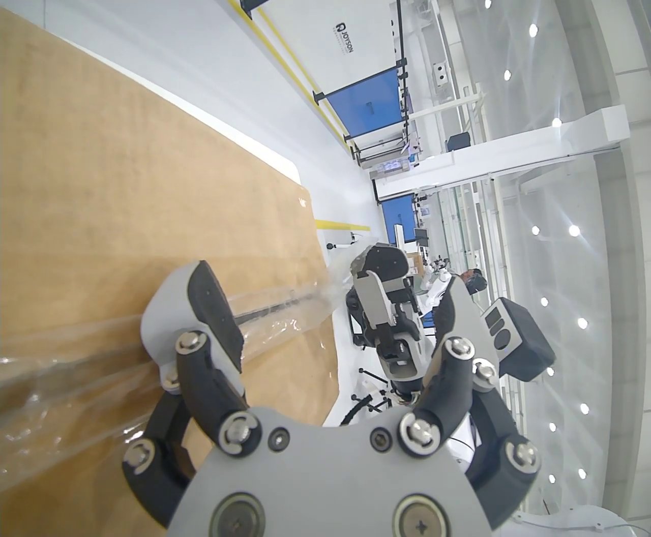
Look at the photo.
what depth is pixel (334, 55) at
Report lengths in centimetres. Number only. 241
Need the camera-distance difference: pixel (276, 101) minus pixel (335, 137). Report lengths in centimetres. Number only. -175
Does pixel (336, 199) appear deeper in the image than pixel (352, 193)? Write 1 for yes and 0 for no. 0
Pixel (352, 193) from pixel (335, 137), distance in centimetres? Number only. 93
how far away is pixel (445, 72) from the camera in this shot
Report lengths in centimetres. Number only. 664
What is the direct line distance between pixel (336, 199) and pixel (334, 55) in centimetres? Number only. 159
